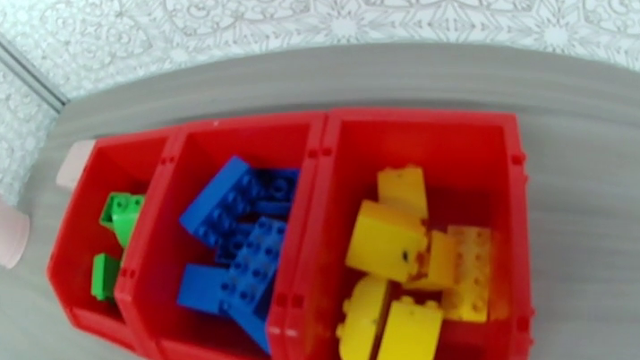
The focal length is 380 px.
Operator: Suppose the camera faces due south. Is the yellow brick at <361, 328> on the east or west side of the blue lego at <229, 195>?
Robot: west
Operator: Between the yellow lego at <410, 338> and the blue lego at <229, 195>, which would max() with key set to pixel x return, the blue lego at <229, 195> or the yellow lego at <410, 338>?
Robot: the yellow lego
